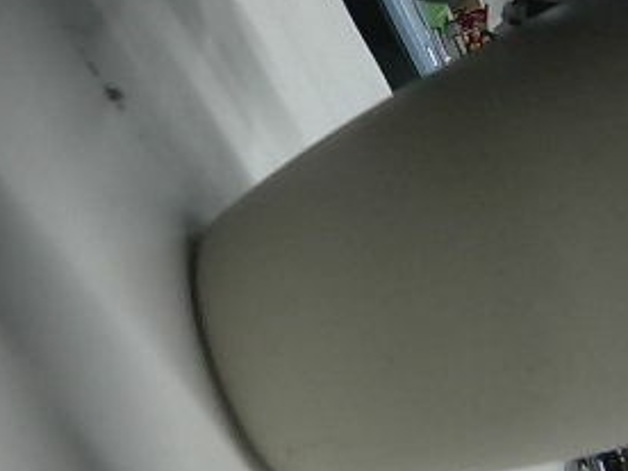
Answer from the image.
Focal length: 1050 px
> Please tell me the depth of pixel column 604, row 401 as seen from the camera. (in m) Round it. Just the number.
0.14
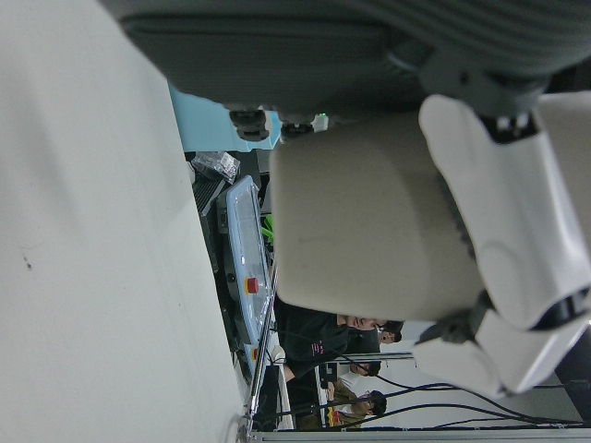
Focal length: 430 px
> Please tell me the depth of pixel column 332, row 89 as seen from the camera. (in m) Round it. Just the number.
0.09
